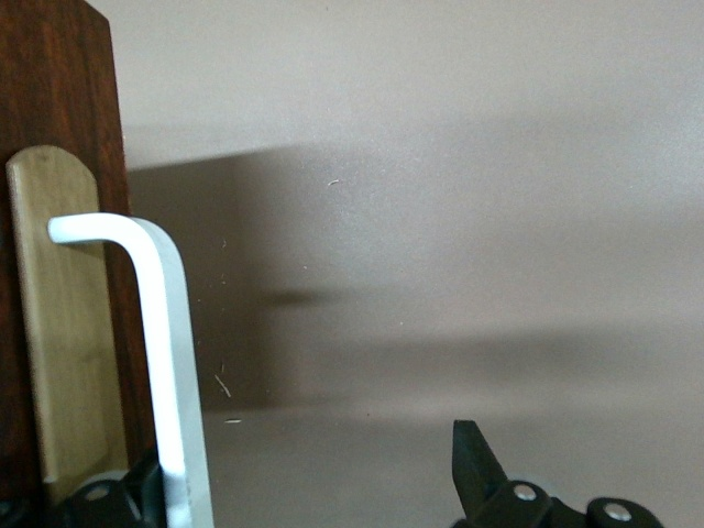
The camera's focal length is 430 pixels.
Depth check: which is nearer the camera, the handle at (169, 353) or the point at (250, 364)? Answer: handle at (169, 353)
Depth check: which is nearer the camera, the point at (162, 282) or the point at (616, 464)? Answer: point at (162, 282)
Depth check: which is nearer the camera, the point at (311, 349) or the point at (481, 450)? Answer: point at (481, 450)
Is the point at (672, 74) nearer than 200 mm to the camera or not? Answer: no
